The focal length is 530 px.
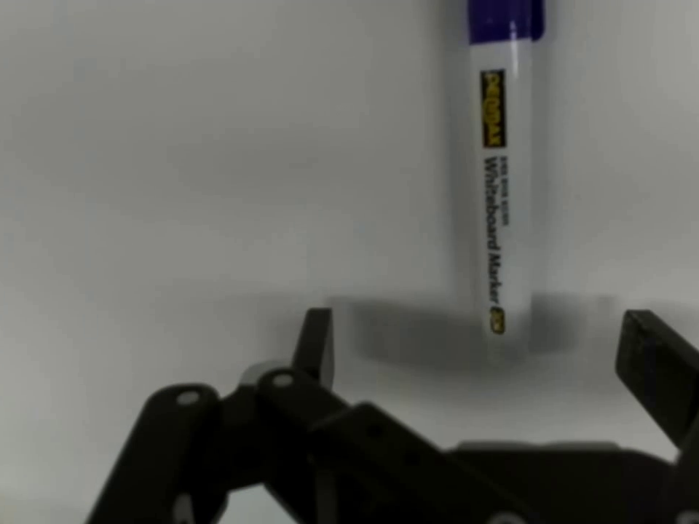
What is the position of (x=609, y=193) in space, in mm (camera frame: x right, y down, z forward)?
(78, -21, 157)

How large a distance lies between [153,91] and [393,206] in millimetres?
74

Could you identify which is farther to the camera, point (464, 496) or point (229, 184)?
point (229, 184)

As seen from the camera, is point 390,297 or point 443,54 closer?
point 443,54

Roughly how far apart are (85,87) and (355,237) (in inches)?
3.36

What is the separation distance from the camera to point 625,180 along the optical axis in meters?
0.155

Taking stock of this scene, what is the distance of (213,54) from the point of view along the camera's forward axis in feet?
0.482

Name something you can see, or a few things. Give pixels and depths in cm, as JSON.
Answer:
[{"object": "marker", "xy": [507, 188], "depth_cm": 14.3}]

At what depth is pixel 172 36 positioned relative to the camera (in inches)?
5.74

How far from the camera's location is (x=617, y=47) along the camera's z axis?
14.2 centimetres

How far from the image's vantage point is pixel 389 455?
0.280ft

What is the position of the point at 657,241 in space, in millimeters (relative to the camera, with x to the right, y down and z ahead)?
(96, -6, 162)

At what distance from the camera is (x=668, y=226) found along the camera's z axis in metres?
0.160

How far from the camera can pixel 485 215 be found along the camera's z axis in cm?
14.8

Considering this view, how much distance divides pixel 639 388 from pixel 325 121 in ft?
0.378

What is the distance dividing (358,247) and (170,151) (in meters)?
0.061

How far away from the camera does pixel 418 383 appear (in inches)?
7.21

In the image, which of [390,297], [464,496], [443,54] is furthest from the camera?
[390,297]
